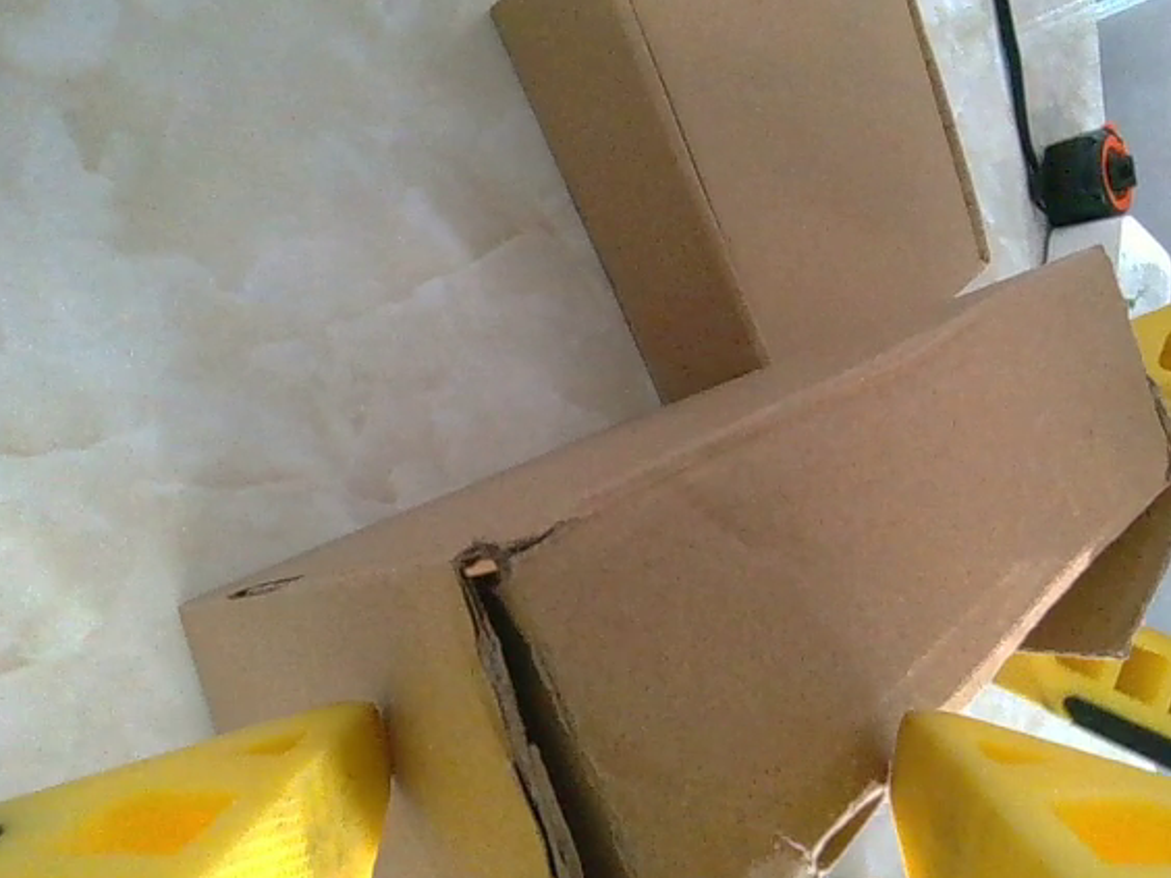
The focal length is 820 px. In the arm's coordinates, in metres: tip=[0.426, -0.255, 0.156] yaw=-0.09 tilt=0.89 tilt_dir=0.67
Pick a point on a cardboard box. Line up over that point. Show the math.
Cardboard box: pixel (742, 106)
Where the gripper would land: (641, 749)
Gap right in the picture ≈ 0.109 m
Gap up in the picture ≈ 0.151 m
Picture right, in the arm's axes = (cos(yaw), sin(yaw)) = (cos(-0.09), sin(-0.09)) = (0.996, -0.090)
Picture up, in the arm's axes = (-sin(yaw), cos(yaw)) = (0.090, 0.996)
Move = gap right × picture right + gap up × picture up = 0.109 × (0.996, -0.090) + 0.151 × (0.090, 0.996) = (0.122, 0.141) m
Target = tip + move = (0.426, -0.255) + (0.122, 0.141) = (0.548, -0.114) m
Length of the move = √(0.122² + 0.141²) = 0.186 m
Lined up already (within 0.02 m)? 0.186 ≥ 0.02, so no
